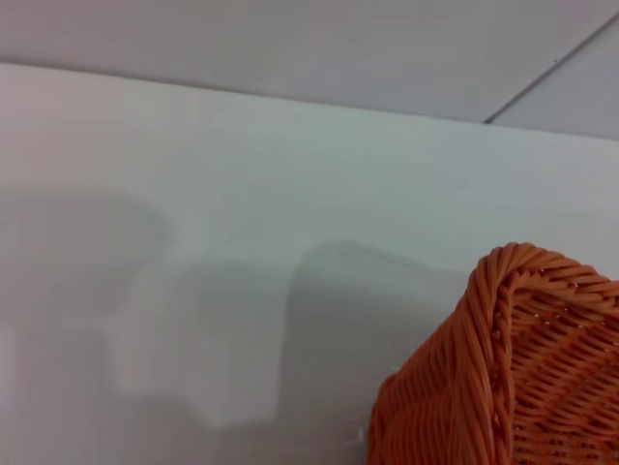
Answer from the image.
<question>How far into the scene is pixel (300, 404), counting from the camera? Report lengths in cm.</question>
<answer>approx. 25.5 cm</answer>
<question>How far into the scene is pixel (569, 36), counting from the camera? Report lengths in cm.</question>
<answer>approx. 32.2 cm</answer>
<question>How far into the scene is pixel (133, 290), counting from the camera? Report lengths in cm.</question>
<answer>approx. 24.5 cm</answer>
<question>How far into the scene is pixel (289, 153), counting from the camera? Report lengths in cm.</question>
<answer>approx. 31.1 cm</answer>
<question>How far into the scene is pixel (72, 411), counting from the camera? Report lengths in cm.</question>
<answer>approx. 21.7 cm</answer>
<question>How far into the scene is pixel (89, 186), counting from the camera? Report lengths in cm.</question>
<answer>approx. 25.6 cm</answer>
